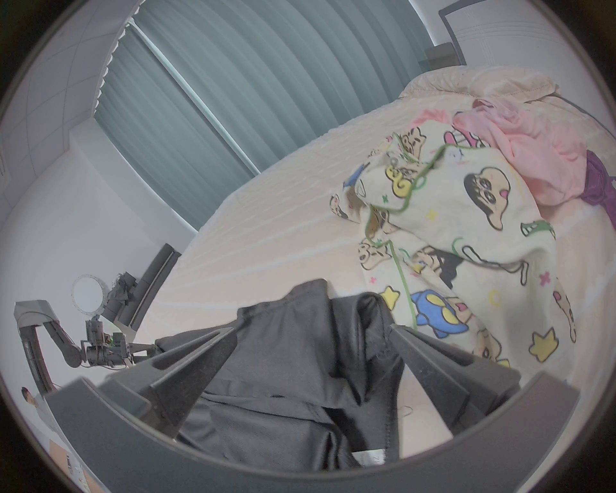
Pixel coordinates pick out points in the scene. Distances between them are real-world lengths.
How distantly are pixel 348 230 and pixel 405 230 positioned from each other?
0.091 m

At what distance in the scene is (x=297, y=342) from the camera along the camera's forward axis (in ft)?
0.522

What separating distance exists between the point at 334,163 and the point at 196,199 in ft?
6.885

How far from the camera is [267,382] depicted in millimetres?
144

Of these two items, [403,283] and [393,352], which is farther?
[403,283]

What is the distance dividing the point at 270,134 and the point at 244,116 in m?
0.281

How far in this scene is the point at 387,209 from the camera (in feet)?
0.447

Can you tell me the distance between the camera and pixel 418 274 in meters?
0.130

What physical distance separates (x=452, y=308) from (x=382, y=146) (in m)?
0.222

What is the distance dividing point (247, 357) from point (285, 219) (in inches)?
11.11

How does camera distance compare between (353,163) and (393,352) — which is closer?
(393,352)

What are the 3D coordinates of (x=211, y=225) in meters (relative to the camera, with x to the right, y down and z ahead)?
(-0.600, -0.131, 0.944)

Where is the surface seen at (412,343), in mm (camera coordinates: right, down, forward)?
(49, 45, 64)

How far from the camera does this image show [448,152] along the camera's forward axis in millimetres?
102

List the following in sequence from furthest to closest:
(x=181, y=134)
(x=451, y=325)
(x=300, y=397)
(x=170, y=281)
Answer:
1. (x=181, y=134)
2. (x=170, y=281)
3. (x=300, y=397)
4. (x=451, y=325)

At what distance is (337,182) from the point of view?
0.349 meters

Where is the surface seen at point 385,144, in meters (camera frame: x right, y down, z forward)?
(0.111, -0.145, 0.200)

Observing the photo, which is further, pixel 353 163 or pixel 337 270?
pixel 353 163

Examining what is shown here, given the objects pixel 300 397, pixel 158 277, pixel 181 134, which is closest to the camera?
pixel 300 397

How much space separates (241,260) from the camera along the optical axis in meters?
0.372

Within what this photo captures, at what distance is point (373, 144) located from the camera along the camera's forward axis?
1.257 feet

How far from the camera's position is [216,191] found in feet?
5.754

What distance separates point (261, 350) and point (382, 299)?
5.87 inches
